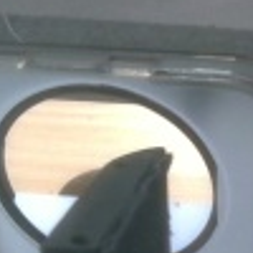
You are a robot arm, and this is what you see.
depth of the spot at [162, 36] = 155.5cm.
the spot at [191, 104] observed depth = 11.0cm.
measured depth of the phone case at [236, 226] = 12.6cm.
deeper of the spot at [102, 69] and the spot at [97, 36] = The spot at [97, 36].
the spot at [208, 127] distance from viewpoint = 11.2cm.
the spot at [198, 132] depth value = 11.4cm.
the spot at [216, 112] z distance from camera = 10.9cm.
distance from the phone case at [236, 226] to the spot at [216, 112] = 3.2cm.
